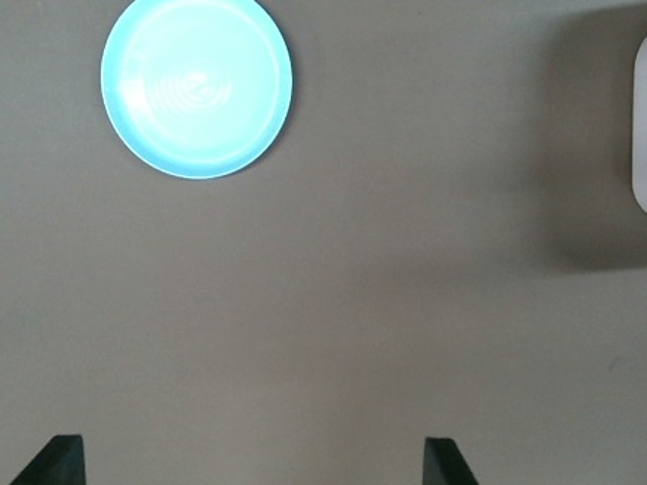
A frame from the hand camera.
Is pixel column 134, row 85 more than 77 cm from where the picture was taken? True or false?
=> false
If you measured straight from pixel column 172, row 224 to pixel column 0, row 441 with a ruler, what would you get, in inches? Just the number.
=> 13.1
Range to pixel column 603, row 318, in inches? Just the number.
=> 24.5
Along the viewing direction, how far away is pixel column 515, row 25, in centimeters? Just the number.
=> 56.3
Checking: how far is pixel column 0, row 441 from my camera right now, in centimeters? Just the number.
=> 63.6
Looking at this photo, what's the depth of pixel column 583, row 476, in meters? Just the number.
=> 0.660
